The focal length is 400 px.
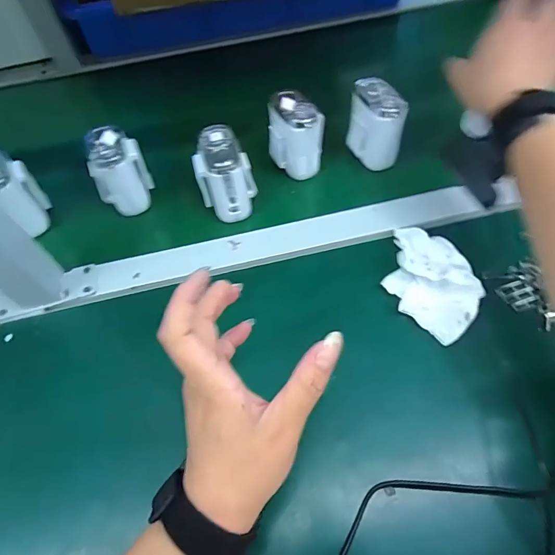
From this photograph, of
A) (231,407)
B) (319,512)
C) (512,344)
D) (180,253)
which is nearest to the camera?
(231,407)

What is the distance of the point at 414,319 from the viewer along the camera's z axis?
0.370 m

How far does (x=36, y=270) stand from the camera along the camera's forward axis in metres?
0.381

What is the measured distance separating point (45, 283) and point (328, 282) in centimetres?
27.3

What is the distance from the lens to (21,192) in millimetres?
430

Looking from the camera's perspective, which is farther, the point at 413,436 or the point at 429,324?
the point at 429,324

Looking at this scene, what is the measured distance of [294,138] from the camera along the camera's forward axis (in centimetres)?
43.4

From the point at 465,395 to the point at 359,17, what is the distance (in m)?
0.674

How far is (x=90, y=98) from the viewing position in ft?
2.250

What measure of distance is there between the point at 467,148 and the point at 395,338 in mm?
184

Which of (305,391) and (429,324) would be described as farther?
(429,324)

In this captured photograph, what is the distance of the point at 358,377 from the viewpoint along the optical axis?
0.352 m

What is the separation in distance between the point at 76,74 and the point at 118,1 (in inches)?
6.05

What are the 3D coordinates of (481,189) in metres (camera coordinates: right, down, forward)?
(0.186, -0.080, 0.367)

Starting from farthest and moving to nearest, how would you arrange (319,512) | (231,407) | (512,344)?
(512,344) > (319,512) > (231,407)

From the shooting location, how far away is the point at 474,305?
37.0 cm

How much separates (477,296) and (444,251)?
0.057 metres

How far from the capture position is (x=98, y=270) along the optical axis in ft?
1.382

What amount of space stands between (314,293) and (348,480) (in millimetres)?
156

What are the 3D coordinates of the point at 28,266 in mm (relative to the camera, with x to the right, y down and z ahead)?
(-228, -10, 369)

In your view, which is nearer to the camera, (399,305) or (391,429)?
(391,429)

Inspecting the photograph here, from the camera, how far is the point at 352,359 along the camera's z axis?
35.9cm

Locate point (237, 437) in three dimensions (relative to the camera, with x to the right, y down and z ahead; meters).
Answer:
(-0.022, 0.086, 0.215)
